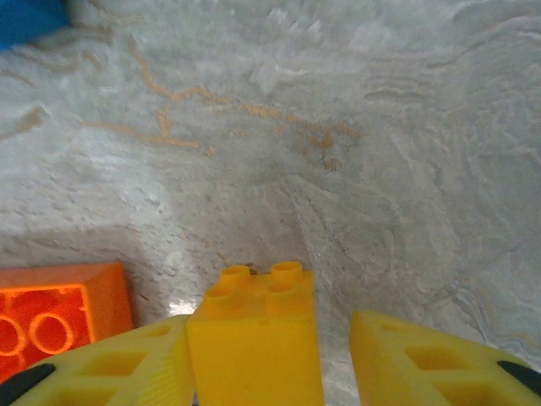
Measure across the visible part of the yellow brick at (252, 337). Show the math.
Real span: about 3.1 cm
Opposite edges: (189, 343), (316, 332)
Span in the image = sqrt((316 - 189)^2 + (343 - 332)^2) = 127 px
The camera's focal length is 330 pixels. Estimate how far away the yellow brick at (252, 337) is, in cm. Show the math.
Depth = focal length * real span / span in the image = 330 * 3.1 / 127 = 8.1 cm
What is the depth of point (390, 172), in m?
0.100
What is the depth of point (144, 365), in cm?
6.4
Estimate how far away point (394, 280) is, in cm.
10.4
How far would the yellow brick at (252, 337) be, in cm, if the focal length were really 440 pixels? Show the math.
Depth = focal length * real span / span in the image = 440 * 3.1 / 127 = 10.7 cm
